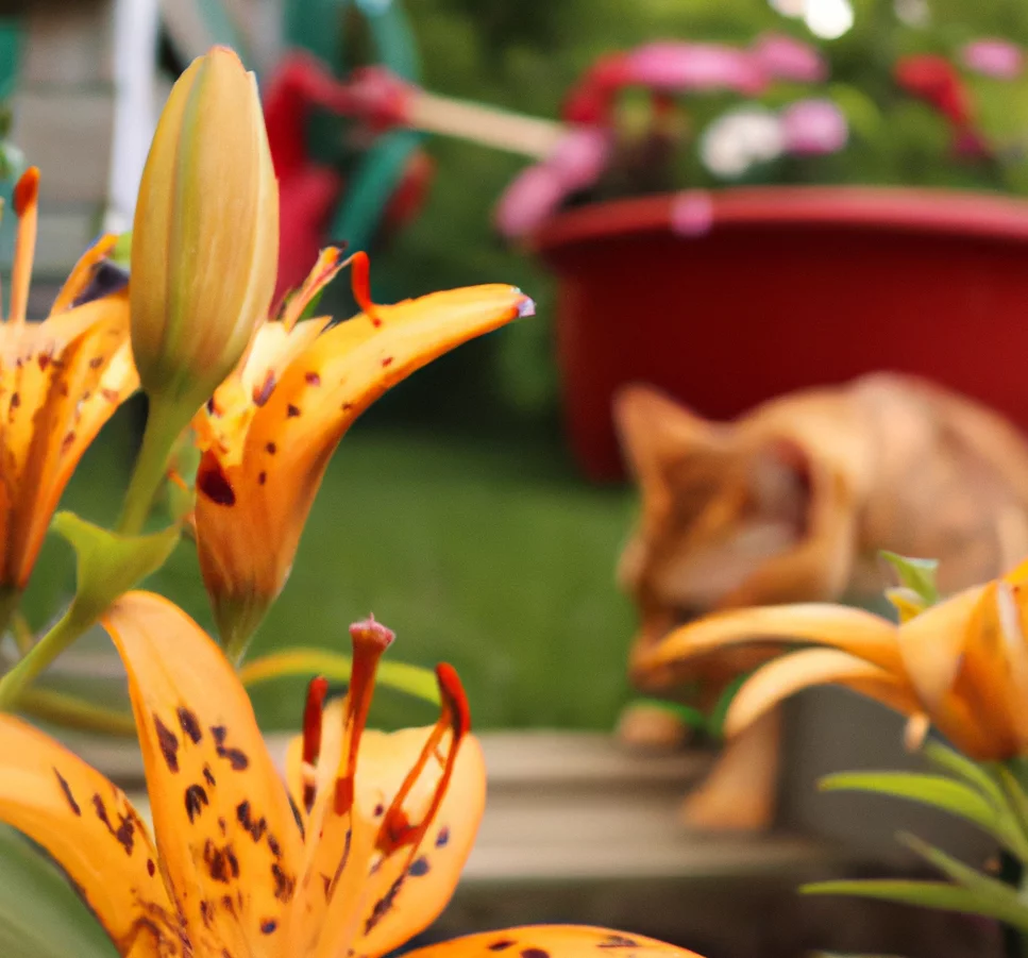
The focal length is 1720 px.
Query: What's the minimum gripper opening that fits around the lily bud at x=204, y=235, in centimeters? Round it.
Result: It's about 3 cm across.
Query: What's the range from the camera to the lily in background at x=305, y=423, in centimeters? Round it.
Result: Maybe 33 cm.
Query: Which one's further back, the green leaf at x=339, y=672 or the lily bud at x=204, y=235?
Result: The green leaf is more distant.
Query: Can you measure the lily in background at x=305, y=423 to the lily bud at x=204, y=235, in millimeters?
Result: Around 40 mm, point to point.
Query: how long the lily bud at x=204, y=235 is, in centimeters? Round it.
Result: I'd guess 7 cm.
